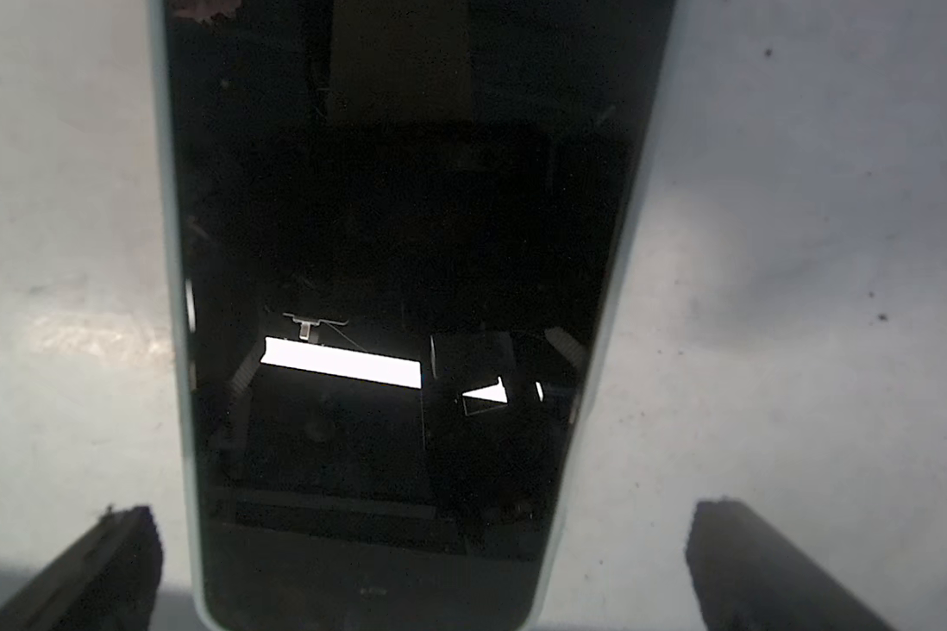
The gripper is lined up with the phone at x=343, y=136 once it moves 2 centimetres to the left and 6 centimetres up.
